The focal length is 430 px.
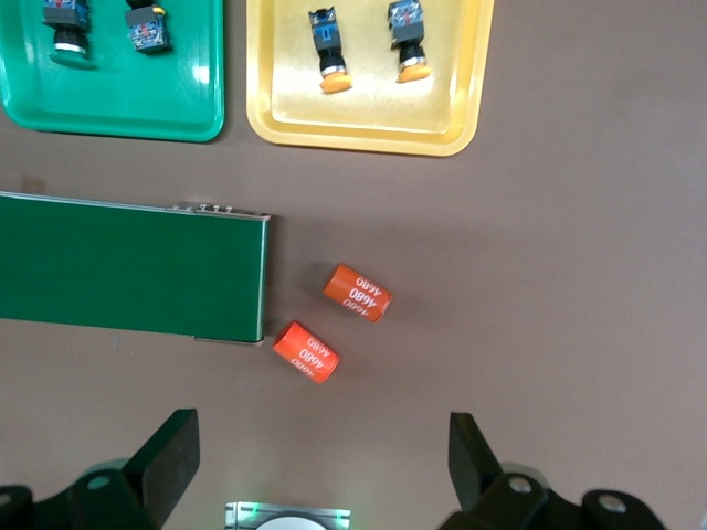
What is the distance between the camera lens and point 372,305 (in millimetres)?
548

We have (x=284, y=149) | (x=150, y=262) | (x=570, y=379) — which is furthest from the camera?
(x=570, y=379)

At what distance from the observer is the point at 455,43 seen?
493 millimetres

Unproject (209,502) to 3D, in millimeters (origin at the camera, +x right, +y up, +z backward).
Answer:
(-234, -376, -674)

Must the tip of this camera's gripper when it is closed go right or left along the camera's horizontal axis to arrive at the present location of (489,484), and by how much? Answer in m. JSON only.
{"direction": "right", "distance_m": 0.046}

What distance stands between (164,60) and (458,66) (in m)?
0.345

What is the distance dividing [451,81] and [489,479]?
0.486 m

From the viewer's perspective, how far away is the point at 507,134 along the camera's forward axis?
521 millimetres

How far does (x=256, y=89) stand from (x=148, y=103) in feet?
0.445

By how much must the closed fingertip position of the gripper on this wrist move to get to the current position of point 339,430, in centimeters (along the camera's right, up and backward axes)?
(-1.4, -18.5, -47.4)

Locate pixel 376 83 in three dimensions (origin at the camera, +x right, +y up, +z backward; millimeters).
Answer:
(24, 218, -505)

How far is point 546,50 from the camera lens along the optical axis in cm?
49.5

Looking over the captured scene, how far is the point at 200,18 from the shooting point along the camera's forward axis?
19.05 inches

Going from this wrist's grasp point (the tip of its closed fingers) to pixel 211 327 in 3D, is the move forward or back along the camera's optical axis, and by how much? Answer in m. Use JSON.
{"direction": "forward", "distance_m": 0.349}

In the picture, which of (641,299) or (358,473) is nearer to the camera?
(641,299)

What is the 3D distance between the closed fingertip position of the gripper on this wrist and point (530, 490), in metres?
0.082

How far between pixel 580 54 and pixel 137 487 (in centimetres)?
58.7

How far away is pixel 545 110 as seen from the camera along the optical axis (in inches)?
20.21

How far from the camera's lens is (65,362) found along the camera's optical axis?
1.976 ft

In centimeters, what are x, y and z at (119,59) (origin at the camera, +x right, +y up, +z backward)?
(-27.6, 24.3, -49.5)

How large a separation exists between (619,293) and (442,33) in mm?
411

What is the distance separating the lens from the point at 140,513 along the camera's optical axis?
8.9 centimetres

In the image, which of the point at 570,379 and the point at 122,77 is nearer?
the point at 122,77

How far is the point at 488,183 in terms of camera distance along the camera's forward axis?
53.8cm

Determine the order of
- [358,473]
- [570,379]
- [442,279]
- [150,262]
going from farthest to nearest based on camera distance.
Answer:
[358,473] > [570,379] > [442,279] > [150,262]

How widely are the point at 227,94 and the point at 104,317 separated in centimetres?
30.4

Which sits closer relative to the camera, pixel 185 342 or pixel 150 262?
pixel 150 262
